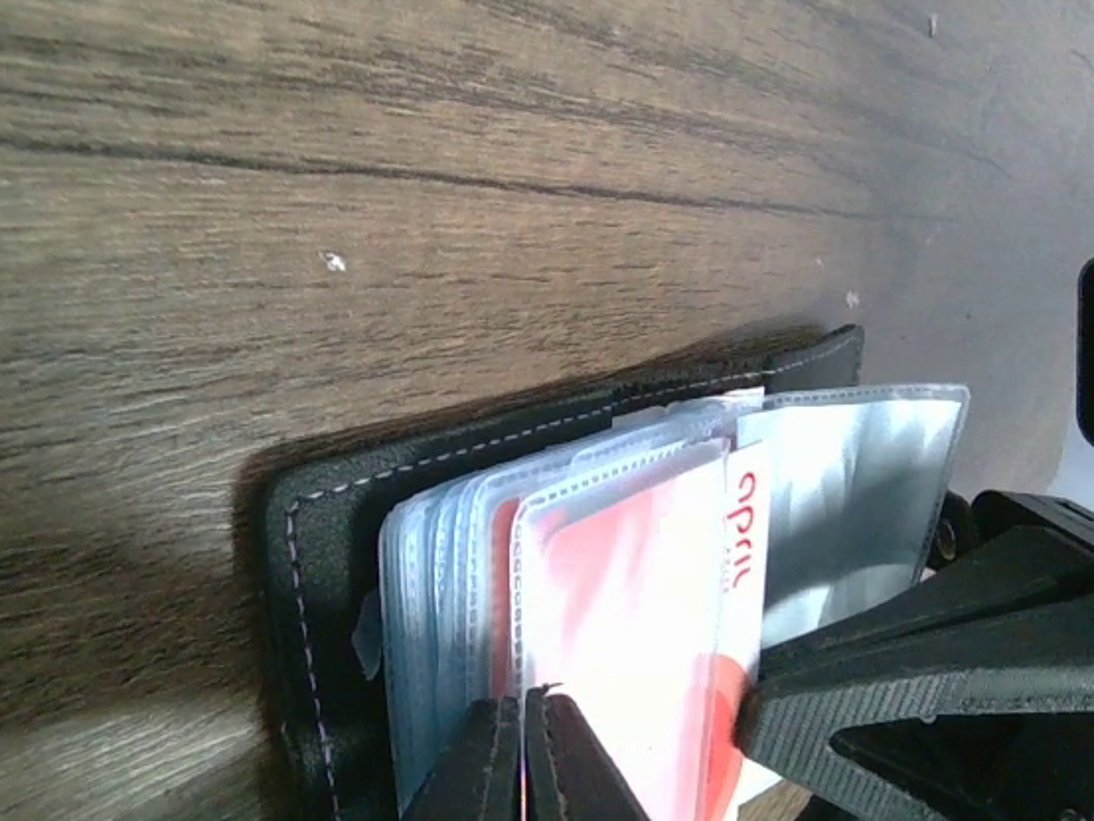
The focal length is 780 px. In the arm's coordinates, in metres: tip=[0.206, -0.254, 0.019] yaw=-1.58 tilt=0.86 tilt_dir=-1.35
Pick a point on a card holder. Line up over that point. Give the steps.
Card holder: pixel (318, 518)
Going straight down, the gripper lands at: (443, 701)
Gap right in the picture: about -0.019 m
Gap up in the picture: about 0.032 m
Picture right, in the arm's axes = (cos(yaw), sin(yaw)) = (cos(-1.58), sin(-1.58)) = (-0.009, -1.000)
Picture up, in the arm's axes = (-sin(yaw), cos(yaw)) = (1.000, -0.009)
Move = gap right * picture right + gap up * picture up = -0.019 * (-0.009, -1.000) + 0.032 * (1.000, -0.009) = (0.032, 0.019) m
Target = tip + move = (0.206, -0.254) + (0.032, 0.019) = (0.238, -0.235) m
Distance to move = sqrt(0.032^2 + 0.019^2) = 0.037 m
Lined up before the move (within 0.02 m)? 0.037 >= 0.02, so no
